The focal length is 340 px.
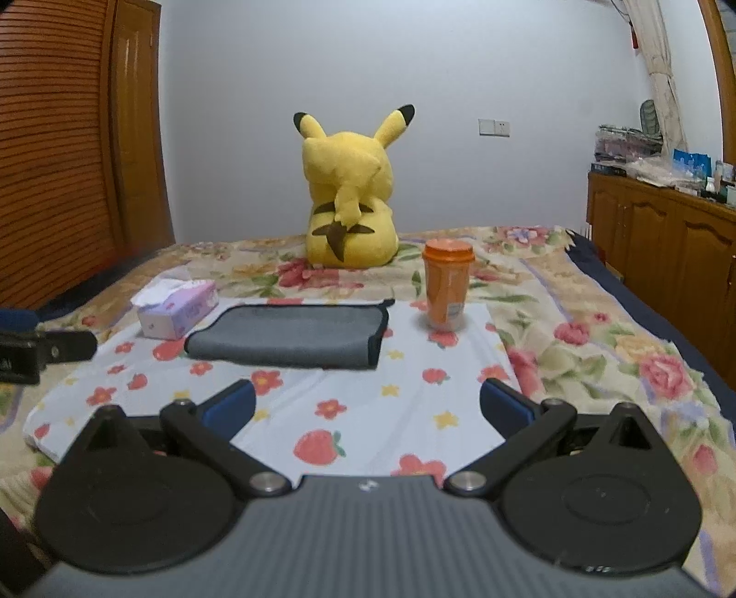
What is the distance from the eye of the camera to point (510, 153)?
158.8cm

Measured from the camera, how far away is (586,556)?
0.104ft

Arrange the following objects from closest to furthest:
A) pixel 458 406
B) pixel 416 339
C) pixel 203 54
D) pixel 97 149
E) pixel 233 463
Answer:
pixel 233 463, pixel 458 406, pixel 416 339, pixel 97 149, pixel 203 54

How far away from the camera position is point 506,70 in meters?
1.391

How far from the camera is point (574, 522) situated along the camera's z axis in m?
0.039

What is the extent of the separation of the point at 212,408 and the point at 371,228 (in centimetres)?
76.7

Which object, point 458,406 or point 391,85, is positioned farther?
point 391,85

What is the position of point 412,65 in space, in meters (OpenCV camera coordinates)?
(0.216, -1.243, 1.445)

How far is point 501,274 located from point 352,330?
453 millimetres

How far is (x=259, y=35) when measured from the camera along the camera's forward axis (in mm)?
1398

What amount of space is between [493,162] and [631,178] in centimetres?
74.8

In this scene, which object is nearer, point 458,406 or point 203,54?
point 458,406

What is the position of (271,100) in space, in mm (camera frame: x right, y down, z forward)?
(-545, -1118, 1572)

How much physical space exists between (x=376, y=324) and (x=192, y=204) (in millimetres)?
1855

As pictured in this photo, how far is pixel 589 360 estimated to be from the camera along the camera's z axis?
17.41 inches

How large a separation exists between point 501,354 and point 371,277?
0.416m

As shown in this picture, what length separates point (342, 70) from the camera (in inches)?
58.43

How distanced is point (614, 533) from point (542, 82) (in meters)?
2.039

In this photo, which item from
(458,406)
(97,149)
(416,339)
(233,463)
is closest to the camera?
(233,463)

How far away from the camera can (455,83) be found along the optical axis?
1.468 metres

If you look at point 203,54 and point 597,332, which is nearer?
point 597,332

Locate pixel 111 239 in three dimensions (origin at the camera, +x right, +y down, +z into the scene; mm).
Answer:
(-867, -216, 880)

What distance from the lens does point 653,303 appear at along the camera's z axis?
1.088 meters
